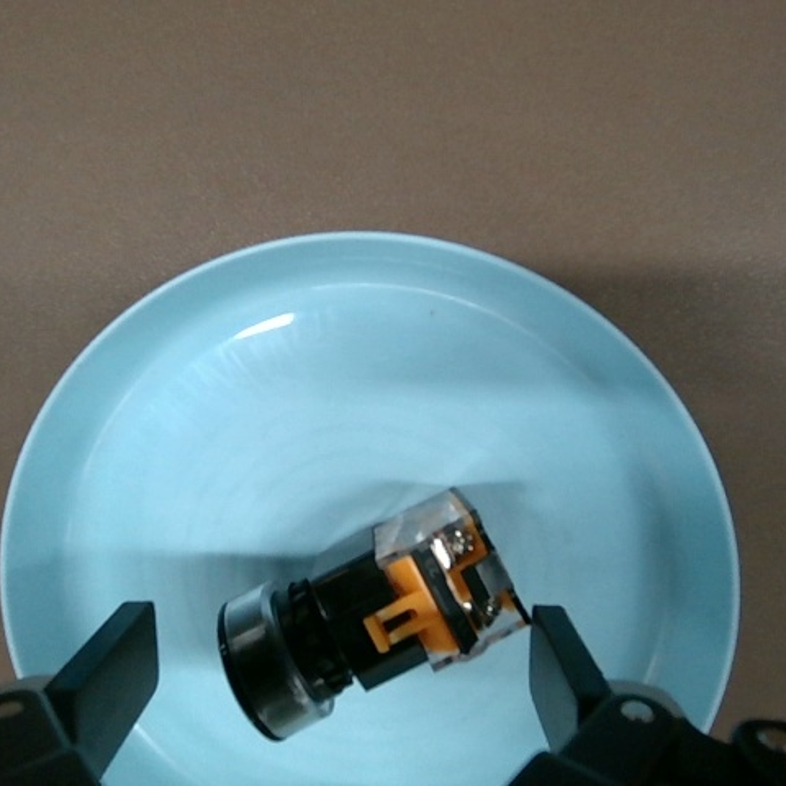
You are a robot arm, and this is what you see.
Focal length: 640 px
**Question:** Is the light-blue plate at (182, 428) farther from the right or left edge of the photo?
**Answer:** right

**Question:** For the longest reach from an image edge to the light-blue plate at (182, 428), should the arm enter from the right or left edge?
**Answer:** right

